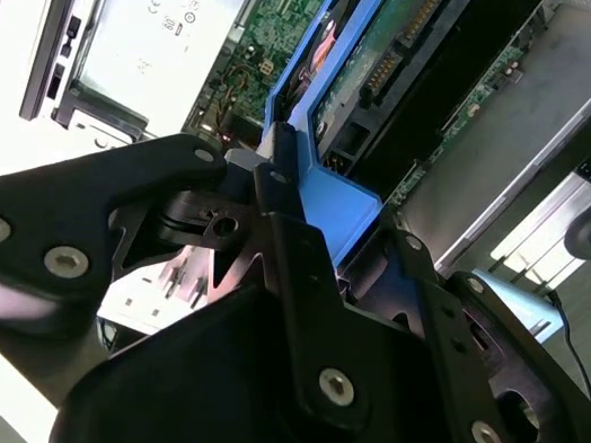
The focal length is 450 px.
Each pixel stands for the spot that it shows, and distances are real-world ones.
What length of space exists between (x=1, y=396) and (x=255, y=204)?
6.0 centimetres

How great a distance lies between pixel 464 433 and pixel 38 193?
0.081m

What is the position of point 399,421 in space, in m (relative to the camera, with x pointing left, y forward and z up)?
(-0.017, 0.074, -0.032)

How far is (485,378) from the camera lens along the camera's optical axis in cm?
8.4

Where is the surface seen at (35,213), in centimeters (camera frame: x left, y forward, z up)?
(4.4, 7.4, 0.1)

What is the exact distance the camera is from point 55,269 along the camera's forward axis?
67 millimetres

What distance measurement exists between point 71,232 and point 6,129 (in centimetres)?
50.9

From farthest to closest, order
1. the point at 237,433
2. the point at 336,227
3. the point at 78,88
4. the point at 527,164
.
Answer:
the point at 527,164, the point at 78,88, the point at 336,227, the point at 237,433

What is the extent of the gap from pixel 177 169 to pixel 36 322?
1.75 inches

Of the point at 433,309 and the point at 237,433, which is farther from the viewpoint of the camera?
the point at 433,309

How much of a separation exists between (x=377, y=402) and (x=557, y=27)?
0.447 metres

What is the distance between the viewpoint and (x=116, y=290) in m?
0.613

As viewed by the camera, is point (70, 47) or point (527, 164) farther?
point (527, 164)

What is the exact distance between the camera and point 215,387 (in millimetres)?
67

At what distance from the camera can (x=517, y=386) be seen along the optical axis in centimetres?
10.2

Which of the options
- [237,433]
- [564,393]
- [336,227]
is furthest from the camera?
[336,227]

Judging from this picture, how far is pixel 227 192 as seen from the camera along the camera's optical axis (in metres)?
0.110

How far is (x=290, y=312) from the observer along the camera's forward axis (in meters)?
0.075

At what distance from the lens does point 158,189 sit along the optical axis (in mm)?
94

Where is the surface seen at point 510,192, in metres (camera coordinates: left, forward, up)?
(-0.162, 0.336, 0.022)

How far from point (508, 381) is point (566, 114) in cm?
28.5

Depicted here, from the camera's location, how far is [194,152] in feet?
0.355

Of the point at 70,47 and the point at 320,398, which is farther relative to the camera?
the point at 70,47
